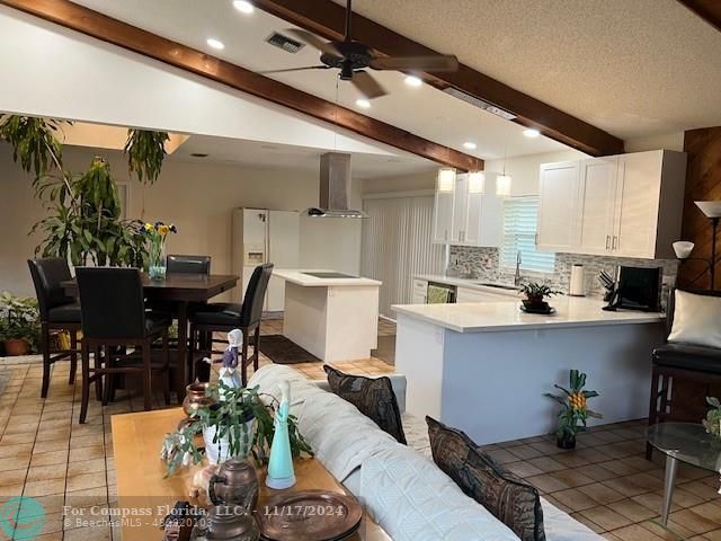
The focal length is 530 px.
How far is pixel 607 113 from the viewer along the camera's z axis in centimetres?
428

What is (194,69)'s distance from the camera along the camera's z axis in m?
4.96

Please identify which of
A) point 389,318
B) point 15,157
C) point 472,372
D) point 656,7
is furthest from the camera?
point 389,318

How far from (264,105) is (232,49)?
0.86m

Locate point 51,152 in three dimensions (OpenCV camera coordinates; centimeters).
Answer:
(-312, -119, 535)

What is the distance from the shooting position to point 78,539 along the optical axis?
2408mm

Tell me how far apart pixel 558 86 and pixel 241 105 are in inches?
119

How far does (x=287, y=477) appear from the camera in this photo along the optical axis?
159 centimetres

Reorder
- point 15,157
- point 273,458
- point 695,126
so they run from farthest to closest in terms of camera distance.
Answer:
point 15,157 → point 695,126 → point 273,458

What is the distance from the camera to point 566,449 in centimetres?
366

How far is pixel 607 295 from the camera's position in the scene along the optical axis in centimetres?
456

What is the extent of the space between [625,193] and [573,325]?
1.43 m

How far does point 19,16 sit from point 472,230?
4924mm

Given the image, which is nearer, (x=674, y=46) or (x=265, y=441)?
(x=265, y=441)

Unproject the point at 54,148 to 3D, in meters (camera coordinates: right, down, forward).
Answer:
(-3.10, -1.24, 5.38)

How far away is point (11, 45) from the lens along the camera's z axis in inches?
176

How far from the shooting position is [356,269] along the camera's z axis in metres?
9.46

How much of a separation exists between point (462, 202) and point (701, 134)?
9.05ft

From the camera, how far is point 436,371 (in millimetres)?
3510

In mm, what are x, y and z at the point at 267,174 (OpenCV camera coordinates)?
(-1494, -1548, 8531)

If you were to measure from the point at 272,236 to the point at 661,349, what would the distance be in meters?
5.75

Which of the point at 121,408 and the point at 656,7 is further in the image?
the point at 121,408
